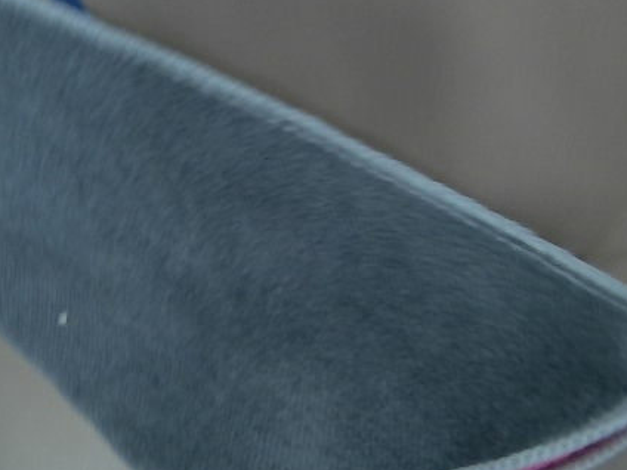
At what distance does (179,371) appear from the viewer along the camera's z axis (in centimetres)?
23.9

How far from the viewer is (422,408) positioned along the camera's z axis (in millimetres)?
206

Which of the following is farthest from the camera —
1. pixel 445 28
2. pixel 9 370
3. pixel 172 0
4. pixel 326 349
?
pixel 9 370

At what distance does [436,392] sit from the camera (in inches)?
8.00

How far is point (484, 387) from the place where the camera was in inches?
7.76

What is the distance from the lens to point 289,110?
0.607 feet

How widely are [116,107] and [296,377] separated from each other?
0.103 meters

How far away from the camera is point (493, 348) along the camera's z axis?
19.2 cm

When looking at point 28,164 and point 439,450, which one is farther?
point 28,164

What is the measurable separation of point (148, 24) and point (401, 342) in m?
0.117

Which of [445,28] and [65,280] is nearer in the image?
[445,28]

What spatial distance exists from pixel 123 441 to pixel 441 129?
178mm

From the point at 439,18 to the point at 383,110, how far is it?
26 mm

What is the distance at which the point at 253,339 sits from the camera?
0.726 ft

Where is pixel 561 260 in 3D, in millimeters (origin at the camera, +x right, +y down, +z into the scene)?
(63, 7, 176)

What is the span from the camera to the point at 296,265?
0.204 m

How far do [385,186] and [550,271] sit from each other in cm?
4.7

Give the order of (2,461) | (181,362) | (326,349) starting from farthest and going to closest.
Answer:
(2,461), (181,362), (326,349)

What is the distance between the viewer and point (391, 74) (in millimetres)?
173

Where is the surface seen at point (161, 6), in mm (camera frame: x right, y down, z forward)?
(-42, -63, 188)

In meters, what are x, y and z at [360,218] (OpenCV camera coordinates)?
(0.013, -0.005, 0.189)

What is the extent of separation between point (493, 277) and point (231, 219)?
0.077 meters

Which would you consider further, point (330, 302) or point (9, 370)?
point (9, 370)
